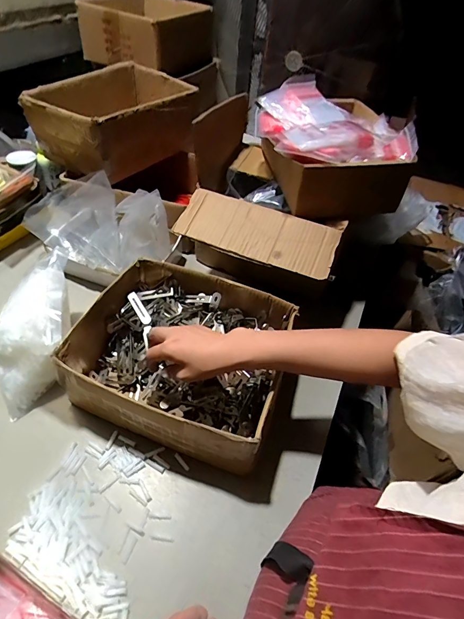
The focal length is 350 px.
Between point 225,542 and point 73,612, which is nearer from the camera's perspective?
point 73,612

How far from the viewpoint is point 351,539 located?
0.911 ft

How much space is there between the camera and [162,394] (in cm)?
56.8

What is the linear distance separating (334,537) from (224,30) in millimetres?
2403

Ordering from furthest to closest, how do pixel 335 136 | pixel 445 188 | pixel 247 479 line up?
pixel 445 188 > pixel 335 136 > pixel 247 479

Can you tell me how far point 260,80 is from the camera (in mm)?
2240

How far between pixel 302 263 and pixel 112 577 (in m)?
0.516

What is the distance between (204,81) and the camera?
107.8cm

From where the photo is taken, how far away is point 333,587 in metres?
0.269

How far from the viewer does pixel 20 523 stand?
0.458 metres

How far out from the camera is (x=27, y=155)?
84.3cm

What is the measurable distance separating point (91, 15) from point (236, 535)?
1161 mm

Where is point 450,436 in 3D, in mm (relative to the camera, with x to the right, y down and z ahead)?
(179, 104, 289)

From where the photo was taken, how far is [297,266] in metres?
0.604

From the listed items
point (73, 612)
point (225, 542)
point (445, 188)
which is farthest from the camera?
point (445, 188)

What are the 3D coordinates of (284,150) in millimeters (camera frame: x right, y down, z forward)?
(90, -270, 599)

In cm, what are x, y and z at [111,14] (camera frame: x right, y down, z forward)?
(-28.9, -70.6, 84.3)

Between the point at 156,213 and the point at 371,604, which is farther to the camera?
the point at 156,213

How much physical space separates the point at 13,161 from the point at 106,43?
15.47 inches

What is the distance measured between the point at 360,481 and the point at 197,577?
656 millimetres

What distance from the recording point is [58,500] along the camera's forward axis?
0.480 metres

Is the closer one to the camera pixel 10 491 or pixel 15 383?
pixel 10 491

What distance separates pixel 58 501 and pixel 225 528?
22.9 centimetres
